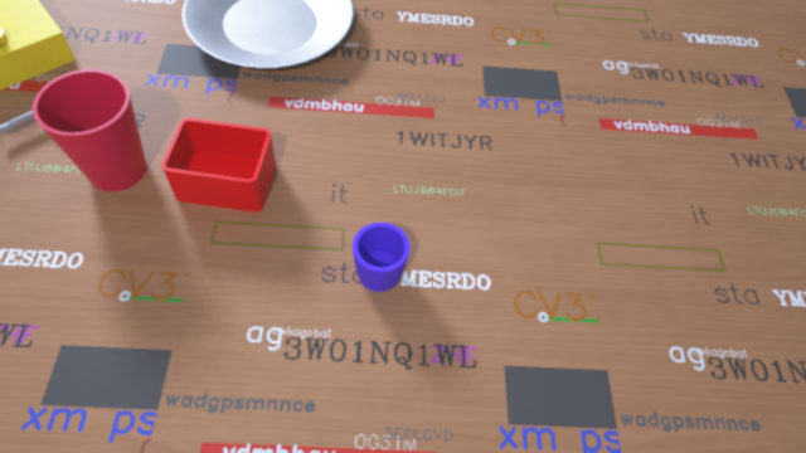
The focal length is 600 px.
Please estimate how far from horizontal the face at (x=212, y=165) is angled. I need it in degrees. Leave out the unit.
0
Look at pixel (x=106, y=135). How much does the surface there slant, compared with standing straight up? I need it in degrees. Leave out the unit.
6
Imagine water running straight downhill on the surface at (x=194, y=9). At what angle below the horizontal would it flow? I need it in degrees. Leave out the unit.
27
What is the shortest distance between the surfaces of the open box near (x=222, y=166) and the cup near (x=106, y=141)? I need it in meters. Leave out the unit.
0.030
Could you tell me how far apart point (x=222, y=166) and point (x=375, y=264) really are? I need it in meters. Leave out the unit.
0.187
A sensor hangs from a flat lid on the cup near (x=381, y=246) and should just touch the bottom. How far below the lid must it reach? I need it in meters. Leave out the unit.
0.037
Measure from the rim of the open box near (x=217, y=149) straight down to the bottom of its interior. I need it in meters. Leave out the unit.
0.044
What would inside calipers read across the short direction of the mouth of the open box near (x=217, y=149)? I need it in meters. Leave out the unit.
0.057
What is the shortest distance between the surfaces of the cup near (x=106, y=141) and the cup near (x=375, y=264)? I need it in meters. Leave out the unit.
0.218
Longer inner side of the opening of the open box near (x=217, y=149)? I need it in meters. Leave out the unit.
0.079
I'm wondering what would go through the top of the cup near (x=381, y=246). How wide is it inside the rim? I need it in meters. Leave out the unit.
0.040
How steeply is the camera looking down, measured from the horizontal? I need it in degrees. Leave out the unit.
57
